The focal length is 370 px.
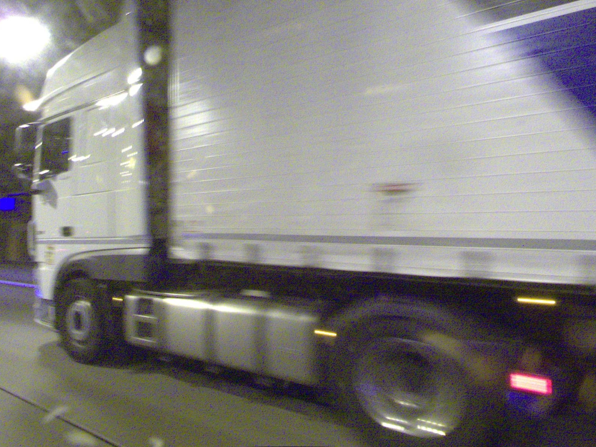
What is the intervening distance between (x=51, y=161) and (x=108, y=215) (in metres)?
0.87

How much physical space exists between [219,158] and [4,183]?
804 inches

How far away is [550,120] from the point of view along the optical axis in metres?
1.99

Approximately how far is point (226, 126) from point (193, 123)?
52 centimetres

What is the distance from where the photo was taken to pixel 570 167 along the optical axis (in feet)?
6.29

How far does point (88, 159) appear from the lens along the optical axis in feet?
13.5

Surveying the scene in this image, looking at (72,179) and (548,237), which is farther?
(72,179)

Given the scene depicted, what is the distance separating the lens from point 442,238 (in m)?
2.13

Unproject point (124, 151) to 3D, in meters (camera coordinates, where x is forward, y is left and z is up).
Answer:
(3.90, 1.87, 0.75)

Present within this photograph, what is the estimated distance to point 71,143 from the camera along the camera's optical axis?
443cm

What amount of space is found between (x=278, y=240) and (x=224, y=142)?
1.82m

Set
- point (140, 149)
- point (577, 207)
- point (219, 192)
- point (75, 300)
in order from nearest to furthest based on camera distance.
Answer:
point (577, 207)
point (140, 149)
point (219, 192)
point (75, 300)

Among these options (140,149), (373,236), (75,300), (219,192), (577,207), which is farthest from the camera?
(75,300)

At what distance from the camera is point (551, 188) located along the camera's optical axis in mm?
1941

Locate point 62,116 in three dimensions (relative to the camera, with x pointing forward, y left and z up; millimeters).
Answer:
(4104, 2681, 1169)

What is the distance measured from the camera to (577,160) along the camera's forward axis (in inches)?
74.7

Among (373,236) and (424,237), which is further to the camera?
(373,236)

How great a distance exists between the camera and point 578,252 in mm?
1849

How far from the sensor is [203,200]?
3.84 meters

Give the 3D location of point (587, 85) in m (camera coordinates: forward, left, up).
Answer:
(1.88, -1.45, 0.67)

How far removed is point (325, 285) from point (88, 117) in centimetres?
342

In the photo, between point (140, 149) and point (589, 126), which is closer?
point (589, 126)

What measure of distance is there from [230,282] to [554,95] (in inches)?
124
